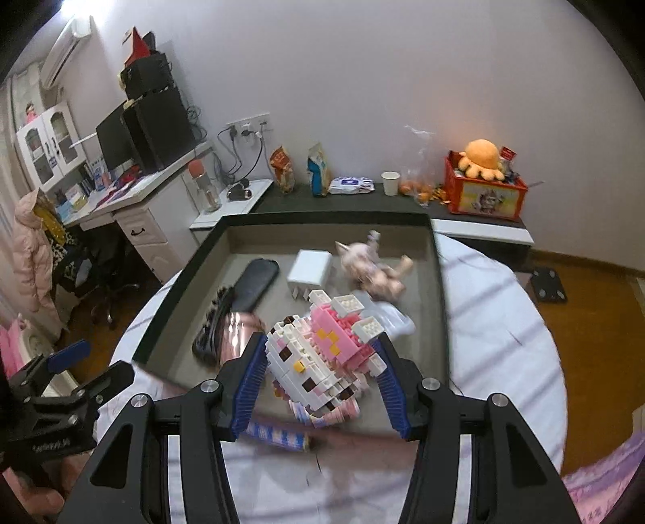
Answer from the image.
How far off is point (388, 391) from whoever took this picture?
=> Around 8.6 centimeters.
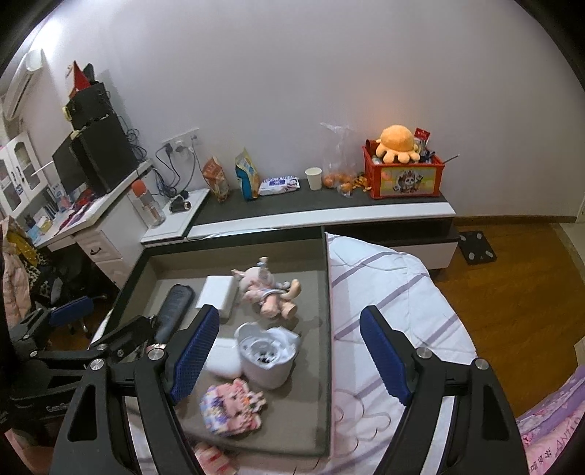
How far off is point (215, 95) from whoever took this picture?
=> Around 81.8 centimeters.
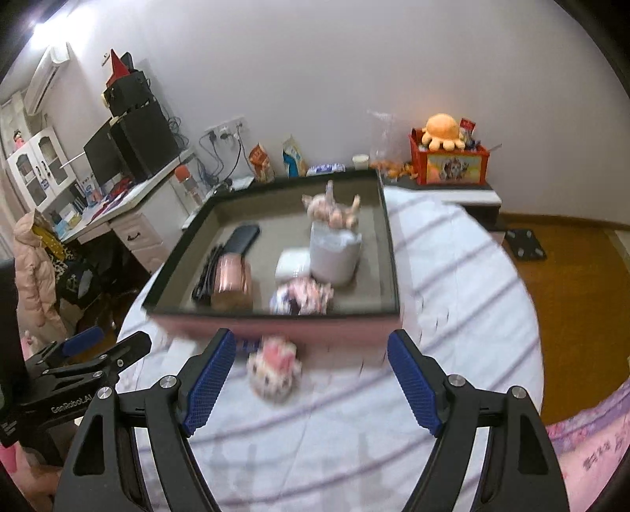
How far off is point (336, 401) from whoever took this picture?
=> Around 18.2 centimeters.
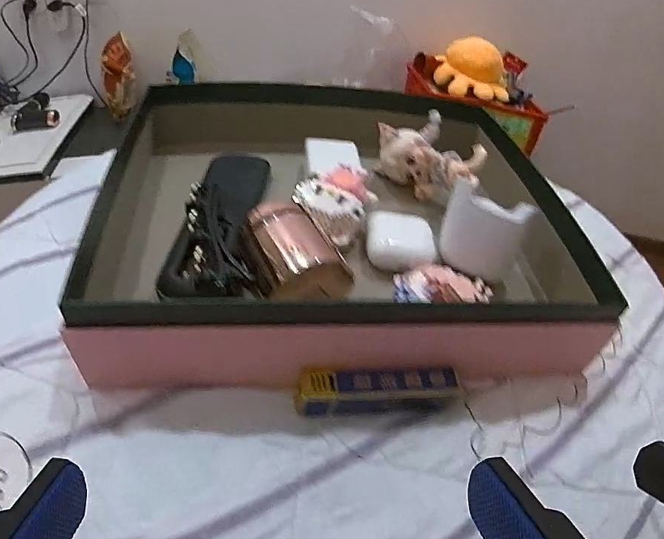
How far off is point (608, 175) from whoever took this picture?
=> Around 145.4 centimeters.
